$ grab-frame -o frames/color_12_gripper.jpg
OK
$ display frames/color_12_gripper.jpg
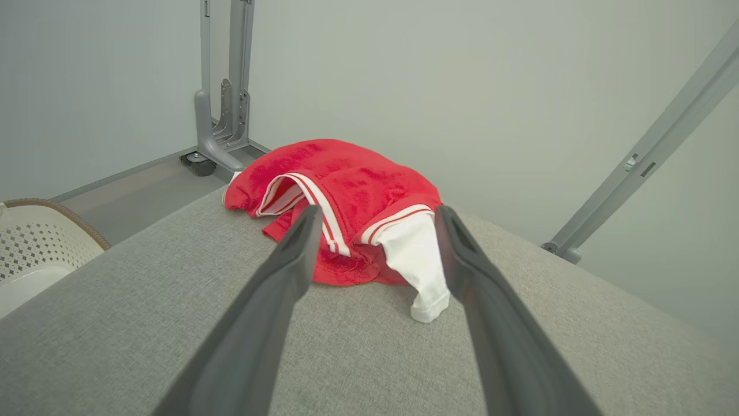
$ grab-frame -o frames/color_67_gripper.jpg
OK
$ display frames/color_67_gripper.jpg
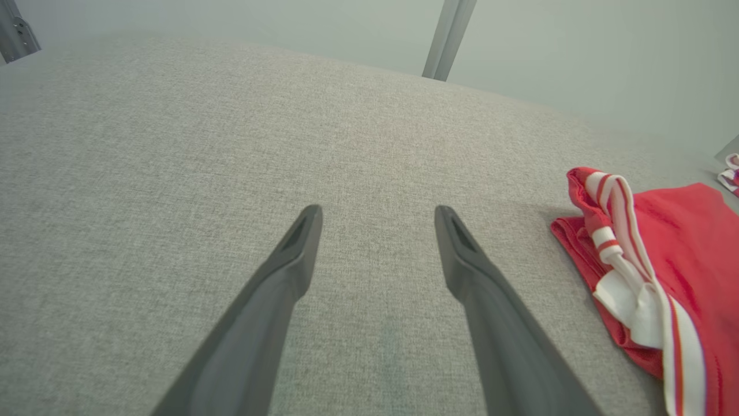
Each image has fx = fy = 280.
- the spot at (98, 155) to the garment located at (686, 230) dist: 39.9 cm
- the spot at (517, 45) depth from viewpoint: 66.3 cm
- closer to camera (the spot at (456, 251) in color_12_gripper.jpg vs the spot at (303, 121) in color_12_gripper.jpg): The spot at (456, 251) in color_12_gripper.jpg
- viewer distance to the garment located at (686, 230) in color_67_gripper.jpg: 17.9 cm
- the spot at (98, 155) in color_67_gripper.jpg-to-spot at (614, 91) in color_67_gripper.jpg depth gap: 54.7 cm
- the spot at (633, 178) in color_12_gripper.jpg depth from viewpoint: 58.3 cm
